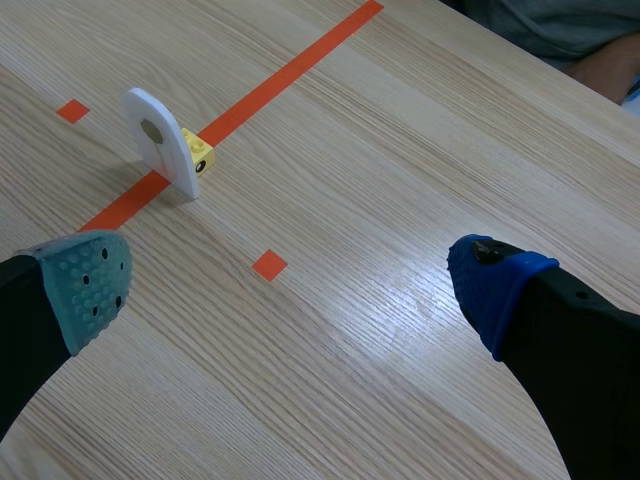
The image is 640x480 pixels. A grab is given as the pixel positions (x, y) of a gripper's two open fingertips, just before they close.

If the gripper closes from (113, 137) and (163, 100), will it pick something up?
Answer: Yes

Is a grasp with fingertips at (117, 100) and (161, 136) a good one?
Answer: No

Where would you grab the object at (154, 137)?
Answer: [[137, 151], [183, 115]]

